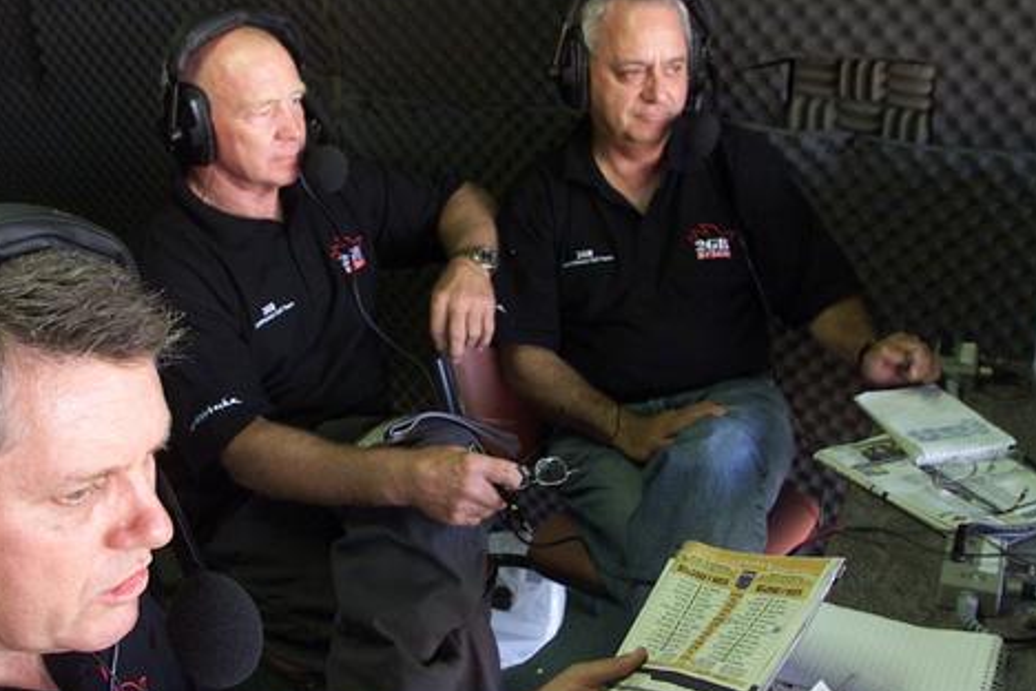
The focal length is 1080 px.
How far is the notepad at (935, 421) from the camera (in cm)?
167.0
